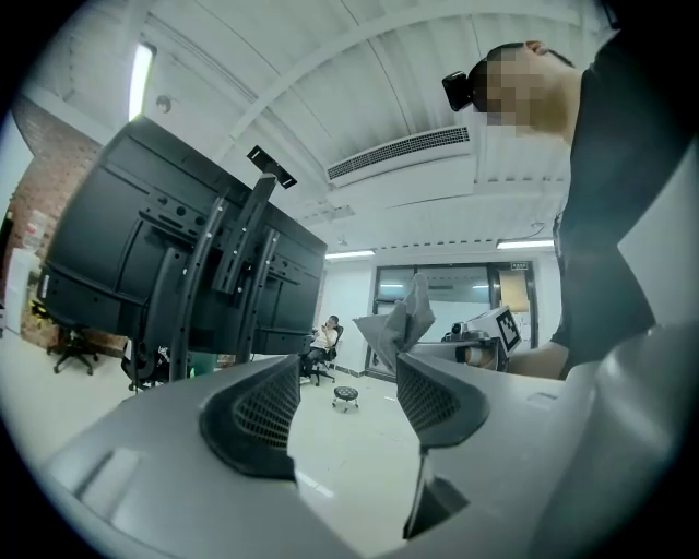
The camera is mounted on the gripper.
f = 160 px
<question>Depth of the spot at column 496, row 300 from the viewer?
1) 1.64 meters
2) 2.69 meters</question>
<answer>2</answer>
<question>From the camera's viewpoint, is the cloth at pixel column 402, row 322 closer in than the spot at column 309, row 146?
1) No
2) Yes</question>
<answer>2</answer>
<question>Tell me the distance between the spot at column 388, row 274 and the cloth at pixel column 402, row 322.
1) 4.11 meters
2) 2.73 meters</question>
<answer>1</answer>
